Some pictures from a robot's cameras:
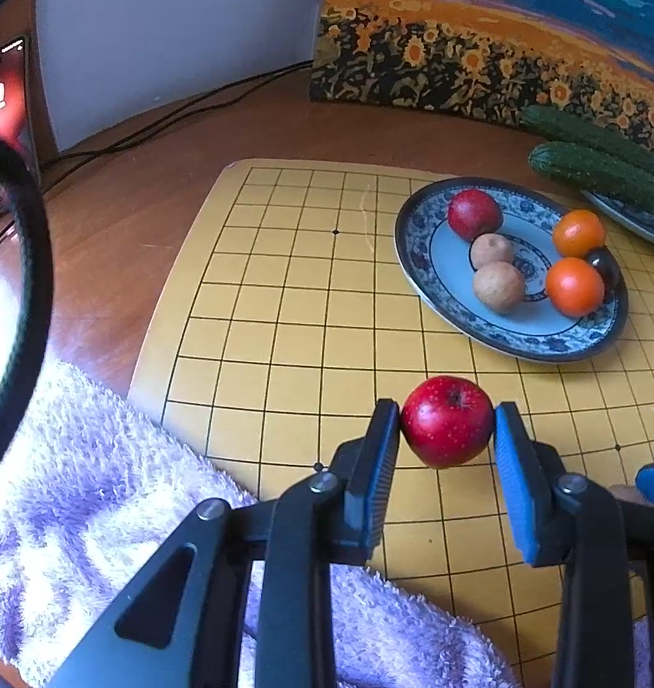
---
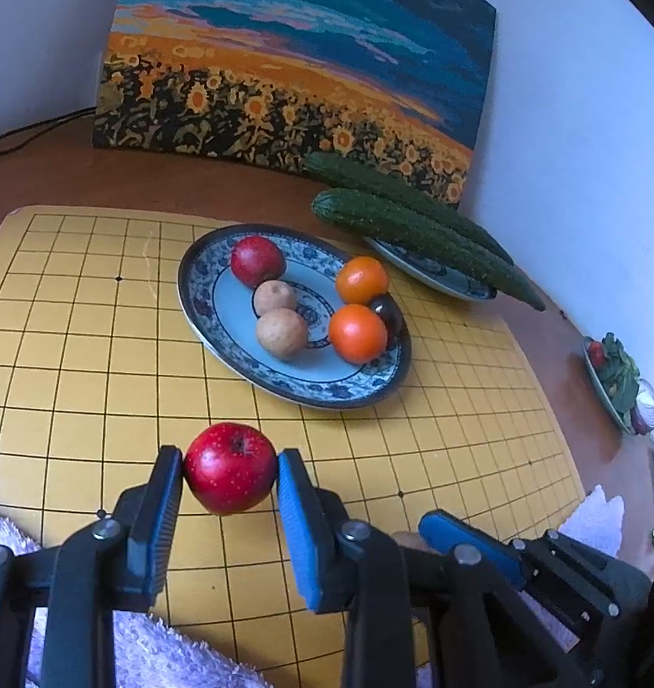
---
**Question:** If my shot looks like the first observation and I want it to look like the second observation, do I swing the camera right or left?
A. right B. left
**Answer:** A

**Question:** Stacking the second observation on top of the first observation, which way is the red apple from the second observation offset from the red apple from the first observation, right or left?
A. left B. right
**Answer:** A

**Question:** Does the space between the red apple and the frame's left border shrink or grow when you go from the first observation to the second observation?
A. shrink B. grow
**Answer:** A

